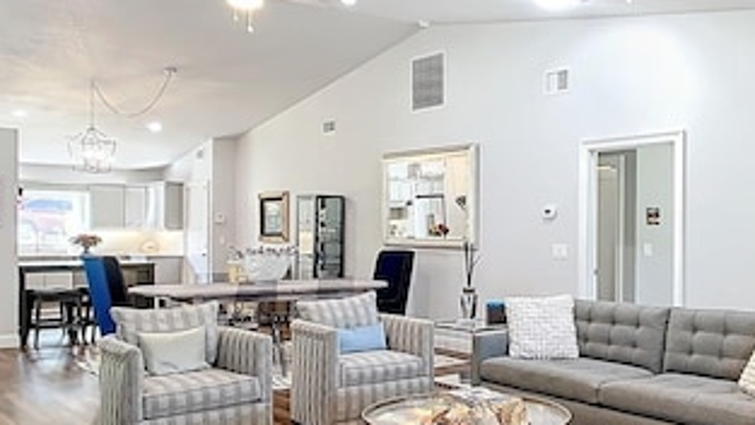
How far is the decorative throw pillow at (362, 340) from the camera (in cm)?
544.1
